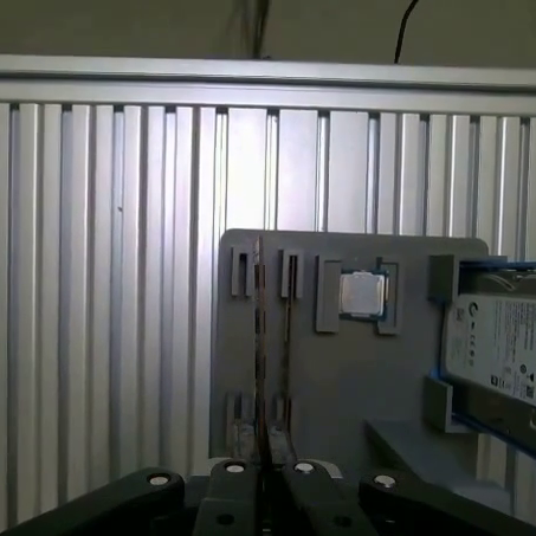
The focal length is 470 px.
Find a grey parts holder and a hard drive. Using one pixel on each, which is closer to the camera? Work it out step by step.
Grey parts holder: pixel (355, 372), depth: about 35.7 cm
Hard drive: pixel (523, 330), depth: about 26.4 cm
Comparison: 26.4 < 35.7
Answer: hard drive
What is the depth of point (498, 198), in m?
0.361
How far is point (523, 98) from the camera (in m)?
0.359
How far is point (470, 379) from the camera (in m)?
0.314
